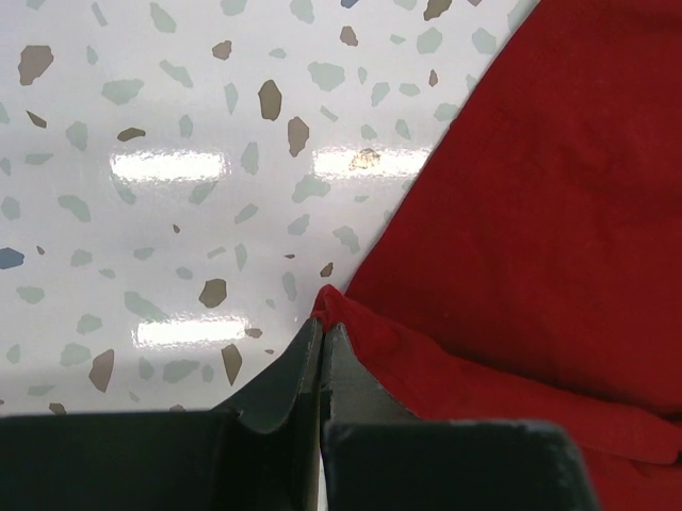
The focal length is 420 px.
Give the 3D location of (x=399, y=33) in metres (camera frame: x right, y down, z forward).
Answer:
(0.028, -0.122, 0.224)

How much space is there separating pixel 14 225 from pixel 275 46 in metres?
0.17

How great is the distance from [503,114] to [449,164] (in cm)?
4.3

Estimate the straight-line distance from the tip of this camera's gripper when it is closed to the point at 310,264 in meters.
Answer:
0.10

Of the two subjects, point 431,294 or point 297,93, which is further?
point 431,294

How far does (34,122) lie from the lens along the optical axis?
0.687 ft

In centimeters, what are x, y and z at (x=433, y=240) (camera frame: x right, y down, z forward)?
(5.1, -1.1, 24.9)

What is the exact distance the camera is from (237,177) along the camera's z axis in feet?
0.75

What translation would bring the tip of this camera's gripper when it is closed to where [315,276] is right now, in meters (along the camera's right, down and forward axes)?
(-0.011, -0.014, 0.098)

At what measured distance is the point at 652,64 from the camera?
0.804 ft

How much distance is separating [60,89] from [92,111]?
0.056 feet

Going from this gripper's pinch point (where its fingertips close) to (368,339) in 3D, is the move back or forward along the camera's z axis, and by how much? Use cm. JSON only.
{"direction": "forward", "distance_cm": 9.6}

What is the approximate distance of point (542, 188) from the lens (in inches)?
9.91

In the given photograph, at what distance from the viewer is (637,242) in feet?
0.88

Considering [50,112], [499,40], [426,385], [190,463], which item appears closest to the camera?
[190,463]

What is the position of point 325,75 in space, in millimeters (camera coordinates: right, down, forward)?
(-12, -99, 223)

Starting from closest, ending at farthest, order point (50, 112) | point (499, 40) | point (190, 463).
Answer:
point (190, 463) → point (50, 112) → point (499, 40)

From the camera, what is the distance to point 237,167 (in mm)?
228

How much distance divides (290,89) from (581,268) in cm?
21.2

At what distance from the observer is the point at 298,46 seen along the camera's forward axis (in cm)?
21.9

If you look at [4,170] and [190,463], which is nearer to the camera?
[190,463]

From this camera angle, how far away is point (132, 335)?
0.786 feet

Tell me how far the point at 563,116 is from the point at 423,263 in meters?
0.12

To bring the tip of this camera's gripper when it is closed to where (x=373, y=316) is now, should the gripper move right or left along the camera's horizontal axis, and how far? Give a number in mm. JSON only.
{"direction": "right", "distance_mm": 23}

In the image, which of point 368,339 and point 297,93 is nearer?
point 297,93

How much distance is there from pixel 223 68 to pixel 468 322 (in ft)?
0.67

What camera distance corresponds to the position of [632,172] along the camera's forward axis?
255 mm
